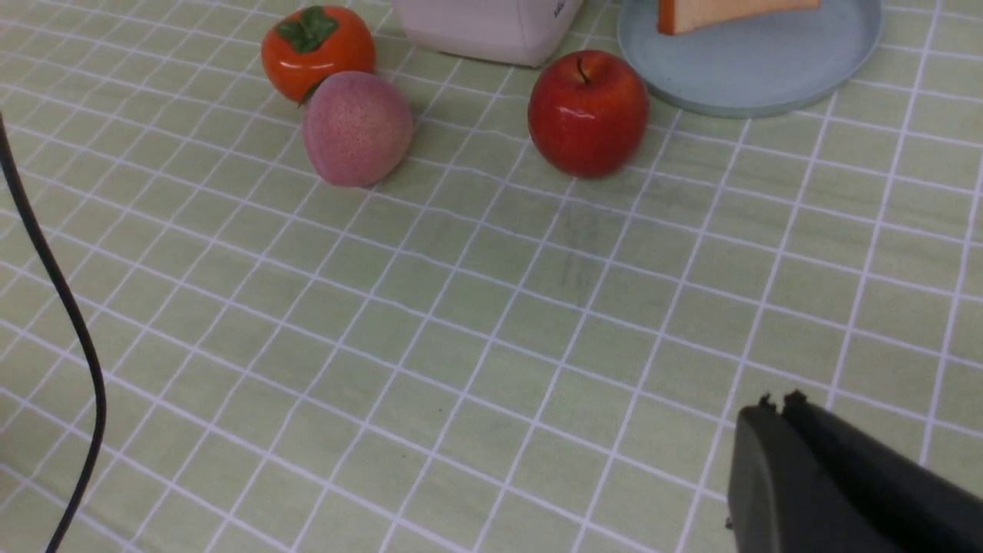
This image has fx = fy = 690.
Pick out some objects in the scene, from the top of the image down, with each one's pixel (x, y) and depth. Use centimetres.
orange persimmon: [313, 44], 54.4 cm
gray plate: [775, 64], 51.2 cm
red apple: [587, 110], 43.7 cm
pink peach: [357, 127], 47.7 cm

